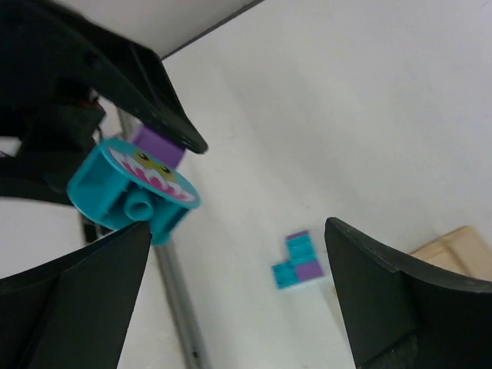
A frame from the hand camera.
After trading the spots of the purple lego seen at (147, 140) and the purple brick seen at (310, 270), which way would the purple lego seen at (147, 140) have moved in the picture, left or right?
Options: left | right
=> right
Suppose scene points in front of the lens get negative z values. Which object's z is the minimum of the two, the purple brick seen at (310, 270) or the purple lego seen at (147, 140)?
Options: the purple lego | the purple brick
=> the purple brick
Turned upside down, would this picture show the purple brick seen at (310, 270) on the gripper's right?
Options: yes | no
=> no
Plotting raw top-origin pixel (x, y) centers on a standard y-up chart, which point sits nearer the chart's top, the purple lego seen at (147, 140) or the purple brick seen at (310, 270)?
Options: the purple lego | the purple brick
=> the purple brick
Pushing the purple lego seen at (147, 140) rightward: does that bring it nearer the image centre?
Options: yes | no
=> yes
